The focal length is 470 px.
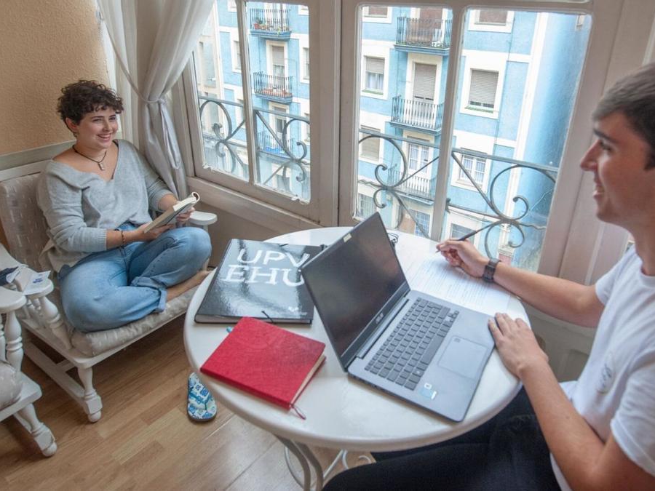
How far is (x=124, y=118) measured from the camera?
2.17 meters

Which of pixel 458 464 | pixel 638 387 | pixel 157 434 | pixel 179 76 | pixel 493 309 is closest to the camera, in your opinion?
pixel 638 387

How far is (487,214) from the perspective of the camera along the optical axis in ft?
5.04

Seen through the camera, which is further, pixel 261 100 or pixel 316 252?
pixel 261 100

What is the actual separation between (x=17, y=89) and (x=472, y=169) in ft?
5.58

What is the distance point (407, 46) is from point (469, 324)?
92cm

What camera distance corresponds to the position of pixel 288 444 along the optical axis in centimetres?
102

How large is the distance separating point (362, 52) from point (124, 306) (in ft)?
3.88

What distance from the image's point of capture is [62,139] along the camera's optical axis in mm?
2011

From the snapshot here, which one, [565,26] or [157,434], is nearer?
[565,26]

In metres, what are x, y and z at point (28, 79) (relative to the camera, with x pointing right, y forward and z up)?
(-1.13, 1.85, 0.63)

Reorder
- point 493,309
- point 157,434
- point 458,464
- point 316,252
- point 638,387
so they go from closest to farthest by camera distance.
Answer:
point 638,387 < point 458,464 < point 493,309 < point 316,252 < point 157,434

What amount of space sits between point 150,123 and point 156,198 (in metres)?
0.33

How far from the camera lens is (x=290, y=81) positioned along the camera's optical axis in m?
1.85

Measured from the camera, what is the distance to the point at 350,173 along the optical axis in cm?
176

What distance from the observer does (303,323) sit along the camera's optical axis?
109cm

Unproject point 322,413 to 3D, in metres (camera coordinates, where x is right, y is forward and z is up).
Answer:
(-0.01, 0.87, -0.31)

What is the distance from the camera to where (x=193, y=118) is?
2.22 m

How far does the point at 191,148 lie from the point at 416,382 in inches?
69.9

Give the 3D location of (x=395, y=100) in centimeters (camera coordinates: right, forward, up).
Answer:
(23, 159, 49)

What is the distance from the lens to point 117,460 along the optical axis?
63.4 inches

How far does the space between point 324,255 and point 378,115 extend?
0.86 metres

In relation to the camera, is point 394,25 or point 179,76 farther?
point 179,76
